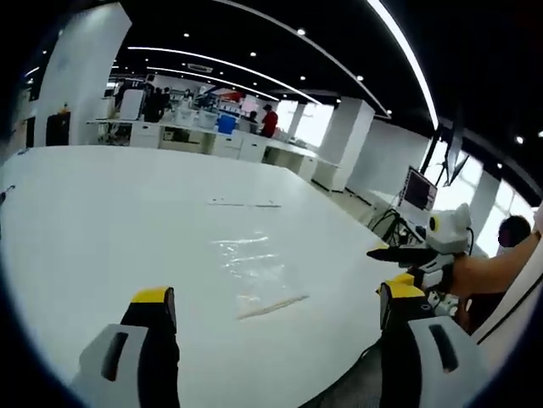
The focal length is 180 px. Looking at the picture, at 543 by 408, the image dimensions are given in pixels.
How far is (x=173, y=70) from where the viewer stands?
168.20 inches

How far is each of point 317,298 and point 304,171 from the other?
10.013 feet

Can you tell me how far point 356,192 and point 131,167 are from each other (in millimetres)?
5213

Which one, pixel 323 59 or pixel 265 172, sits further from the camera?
pixel 323 59

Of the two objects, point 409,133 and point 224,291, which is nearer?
point 224,291

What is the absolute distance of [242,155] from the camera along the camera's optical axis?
8.289ft

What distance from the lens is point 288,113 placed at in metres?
6.102

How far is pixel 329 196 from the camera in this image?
4023 millimetres

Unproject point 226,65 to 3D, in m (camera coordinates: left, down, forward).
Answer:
(1.606, -4.473, 4.335)

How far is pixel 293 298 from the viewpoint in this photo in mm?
335

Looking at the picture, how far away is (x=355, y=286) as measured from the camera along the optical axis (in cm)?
41.8

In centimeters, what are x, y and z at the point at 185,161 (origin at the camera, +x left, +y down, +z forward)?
(46.4, -21.6, 81.9)

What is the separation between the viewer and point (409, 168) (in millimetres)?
721

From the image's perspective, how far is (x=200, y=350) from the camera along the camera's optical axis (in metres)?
0.179

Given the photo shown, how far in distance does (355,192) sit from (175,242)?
17.103 feet

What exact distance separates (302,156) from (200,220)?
9.440 ft

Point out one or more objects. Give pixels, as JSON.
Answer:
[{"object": "white table", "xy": [102, 212]}, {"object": "clear zip bag", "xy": [253, 270]}]

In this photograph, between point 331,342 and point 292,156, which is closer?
point 331,342
